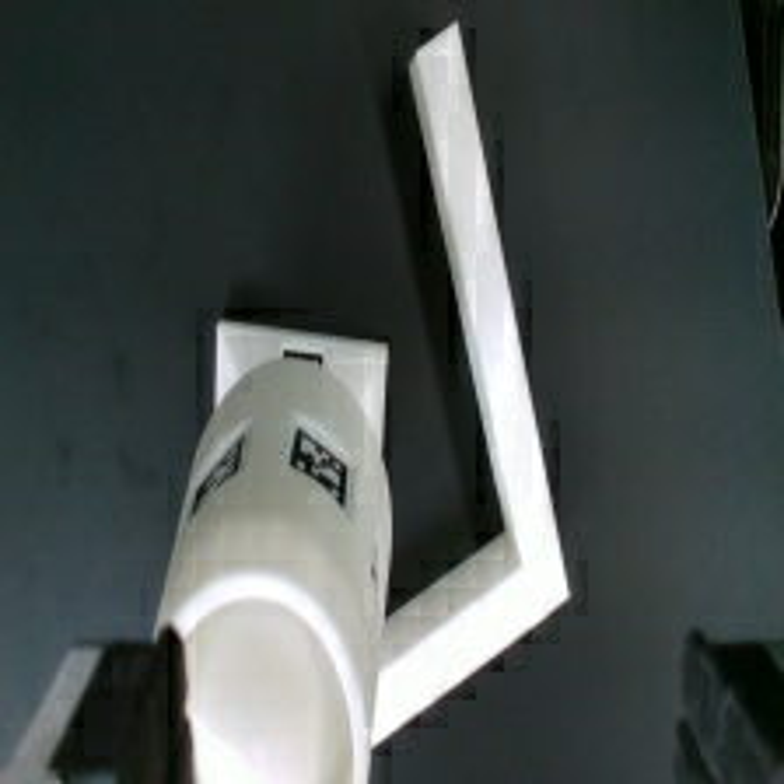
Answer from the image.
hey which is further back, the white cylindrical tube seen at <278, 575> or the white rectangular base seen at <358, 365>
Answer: The white rectangular base.
